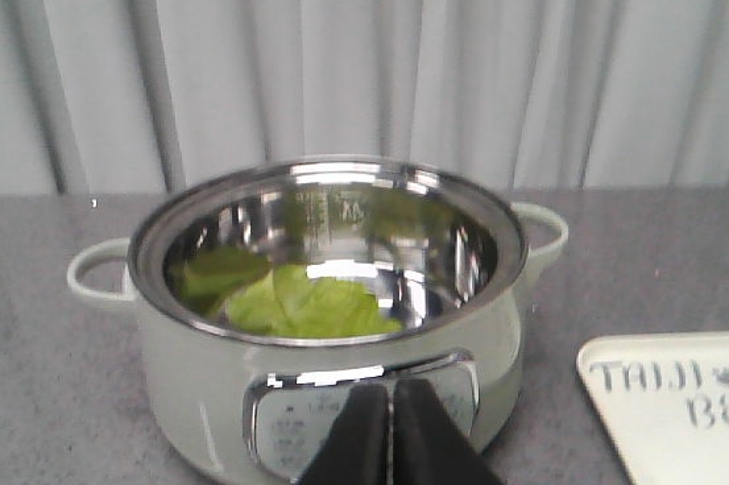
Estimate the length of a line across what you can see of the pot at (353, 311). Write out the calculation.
True size ≈ 24.9 cm
Opposite edges: (143, 363), (549, 264)
Apparent size = √((549 - 143)² + (363 - 264)²) = 418 px
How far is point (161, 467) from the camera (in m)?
0.415
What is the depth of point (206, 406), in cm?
33.7
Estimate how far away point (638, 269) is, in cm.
62.3
